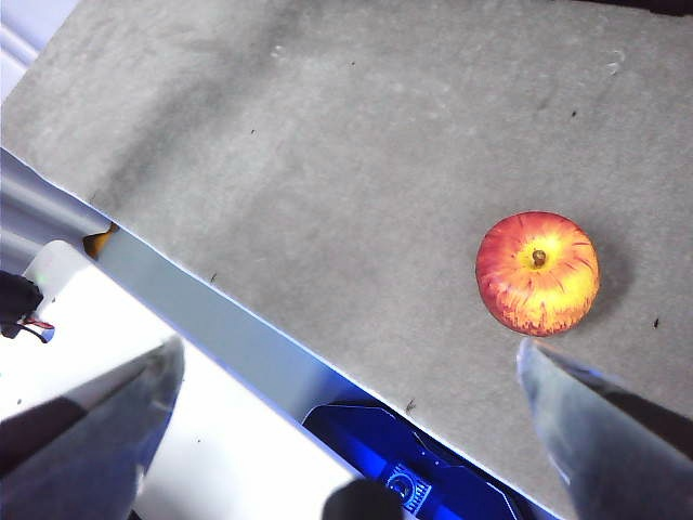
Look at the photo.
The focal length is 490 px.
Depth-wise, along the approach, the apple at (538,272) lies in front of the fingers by 5.4 in.
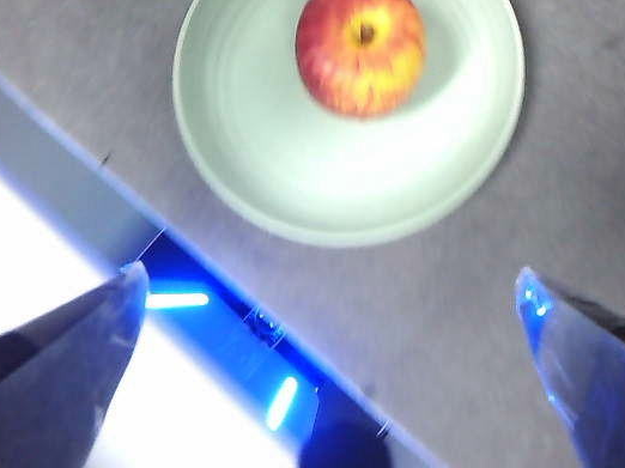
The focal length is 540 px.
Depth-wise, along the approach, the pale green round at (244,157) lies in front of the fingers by 7.8 in.
